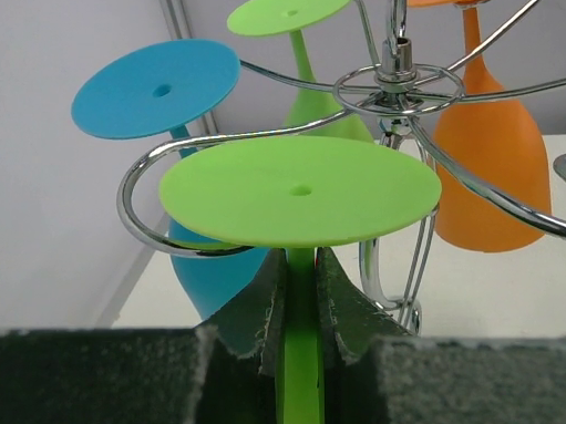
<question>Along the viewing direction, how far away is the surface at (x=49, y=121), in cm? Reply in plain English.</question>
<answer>Relative to the camera, the surface at (x=49, y=121) sits at a depth of 48.9 cm.</answer>
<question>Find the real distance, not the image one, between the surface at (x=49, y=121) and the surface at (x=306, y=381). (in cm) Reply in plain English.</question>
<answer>The 3D distance between the surface at (x=49, y=121) and the surface at (x=306, y=381) comes to 48.2 cm.</answer>
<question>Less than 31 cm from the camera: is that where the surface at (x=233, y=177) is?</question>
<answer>yes</answer>
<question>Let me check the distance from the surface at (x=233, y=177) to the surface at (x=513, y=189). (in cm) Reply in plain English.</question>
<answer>The surface at (x=233, y=177) and the surface at (x=513, y=189) are 21.5 cm apart.</answer>
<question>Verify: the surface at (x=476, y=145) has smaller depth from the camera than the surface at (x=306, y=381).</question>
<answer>no</answer>
